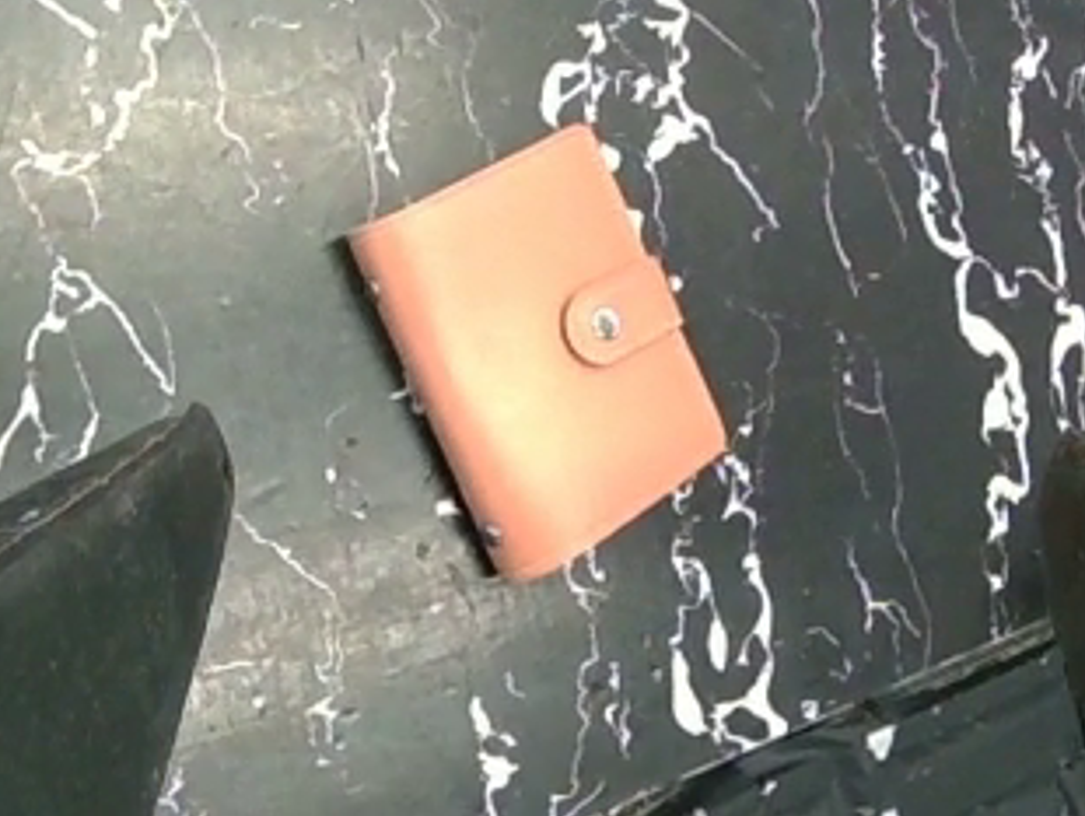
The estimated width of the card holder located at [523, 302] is 3in.
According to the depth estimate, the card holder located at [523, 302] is 15in from the camera.
